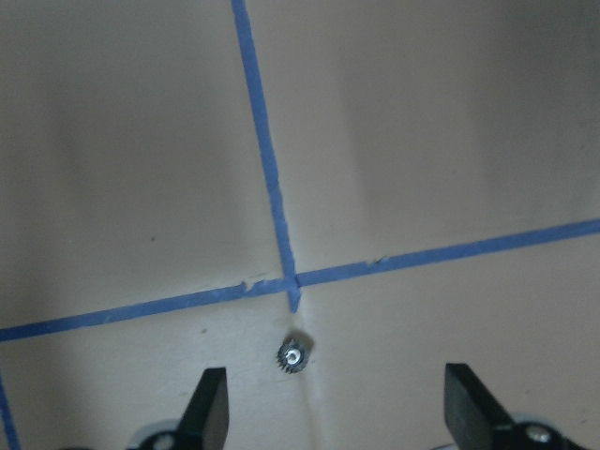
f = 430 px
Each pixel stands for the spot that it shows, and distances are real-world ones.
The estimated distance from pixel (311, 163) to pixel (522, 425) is 0.218 meters.
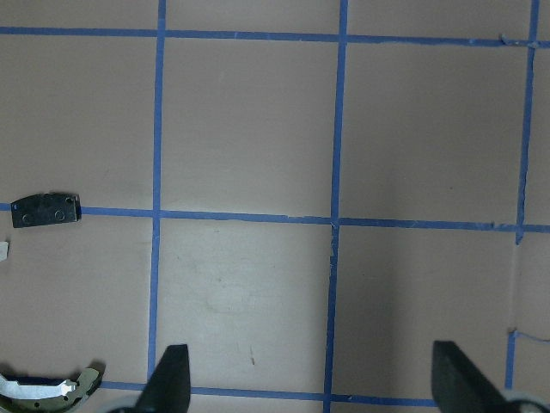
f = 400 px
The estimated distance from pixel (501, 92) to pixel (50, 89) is 0.599 meters.
